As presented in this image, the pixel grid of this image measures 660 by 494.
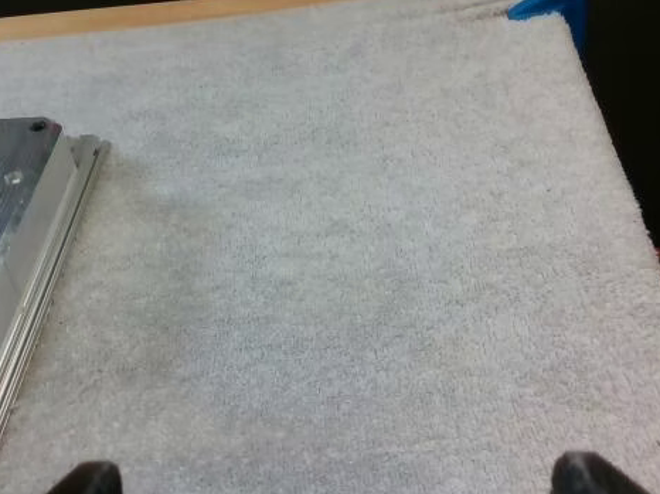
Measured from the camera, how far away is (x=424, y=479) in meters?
0.369

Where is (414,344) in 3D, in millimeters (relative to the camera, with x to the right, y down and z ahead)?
(41, 48, 424)

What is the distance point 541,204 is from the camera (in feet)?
1.610

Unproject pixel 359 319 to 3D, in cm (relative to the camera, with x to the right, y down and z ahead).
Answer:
(1.5, 3.7, 43.9)

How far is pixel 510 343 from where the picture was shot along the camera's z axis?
1.377ft

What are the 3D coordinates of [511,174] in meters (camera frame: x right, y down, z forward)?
(0.106, -0.042, 0.512)

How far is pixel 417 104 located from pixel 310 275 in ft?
0.557

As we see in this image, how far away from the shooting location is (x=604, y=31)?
106.8 cm

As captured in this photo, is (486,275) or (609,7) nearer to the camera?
(486,275)

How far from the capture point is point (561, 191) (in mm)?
498

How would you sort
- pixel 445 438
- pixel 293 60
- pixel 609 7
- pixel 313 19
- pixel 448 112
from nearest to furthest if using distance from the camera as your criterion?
pixel 445 438, pixel 448 112, pixel 293 60, pixel 313 19, pixel 609 7

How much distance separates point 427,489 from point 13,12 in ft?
2.968

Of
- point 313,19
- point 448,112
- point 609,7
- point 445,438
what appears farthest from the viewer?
point 609,7

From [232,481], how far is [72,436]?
8.4 cm

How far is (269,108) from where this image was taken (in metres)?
0.589

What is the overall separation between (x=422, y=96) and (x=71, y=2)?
0.634 metres

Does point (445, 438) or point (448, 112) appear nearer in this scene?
point (445, 438)

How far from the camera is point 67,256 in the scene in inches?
19.31

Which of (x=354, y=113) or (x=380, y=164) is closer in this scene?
(x=380, y=164)

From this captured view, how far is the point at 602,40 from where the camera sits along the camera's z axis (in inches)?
42.35

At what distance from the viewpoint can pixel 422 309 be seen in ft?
1.445

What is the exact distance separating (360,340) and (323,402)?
0.136 feet

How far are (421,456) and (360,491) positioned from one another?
0.103 feet
